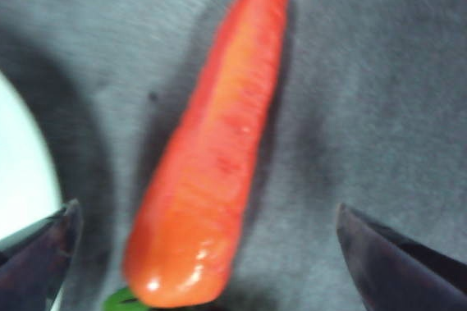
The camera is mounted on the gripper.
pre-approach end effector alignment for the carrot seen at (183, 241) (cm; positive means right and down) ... (-0.9, 0.3)
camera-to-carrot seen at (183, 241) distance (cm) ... 12.3
